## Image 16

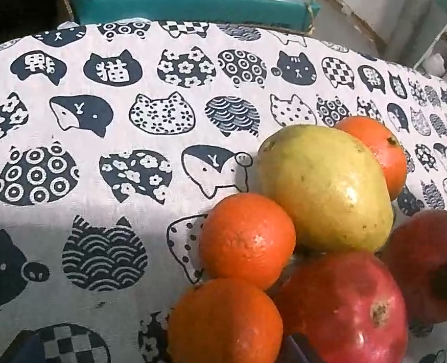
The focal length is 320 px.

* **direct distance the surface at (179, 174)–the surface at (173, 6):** 26.8 centimeters
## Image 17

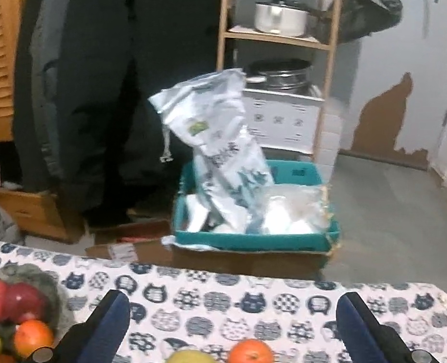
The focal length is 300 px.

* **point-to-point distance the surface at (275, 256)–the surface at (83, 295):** 39.3 centimeters
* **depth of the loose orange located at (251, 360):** 31.2 centimeters
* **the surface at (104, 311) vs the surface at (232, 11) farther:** the surface at (232, 11)
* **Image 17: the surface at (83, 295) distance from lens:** 41.3 centimeters
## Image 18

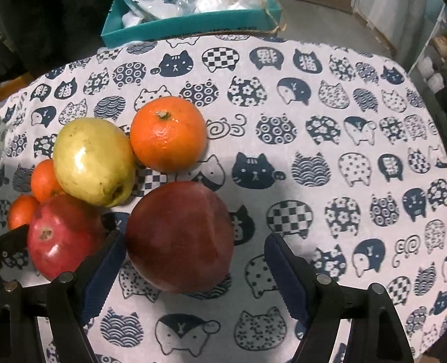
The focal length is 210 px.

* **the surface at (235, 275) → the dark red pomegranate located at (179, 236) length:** 7.5 centimeters
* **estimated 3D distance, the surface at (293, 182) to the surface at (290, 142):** 3.9 centimeters
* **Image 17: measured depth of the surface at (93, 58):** 53.9 centimeters
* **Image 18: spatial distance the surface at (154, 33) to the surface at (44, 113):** 24.1 centimeters
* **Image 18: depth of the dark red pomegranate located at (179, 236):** 10.2 centimeters
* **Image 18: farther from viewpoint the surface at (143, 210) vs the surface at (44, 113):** the surface at (44, 113)
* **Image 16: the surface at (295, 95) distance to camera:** 24.9 centimeters
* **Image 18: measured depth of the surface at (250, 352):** 12.1 centimeters
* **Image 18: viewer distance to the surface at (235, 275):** 15.3 centimeters
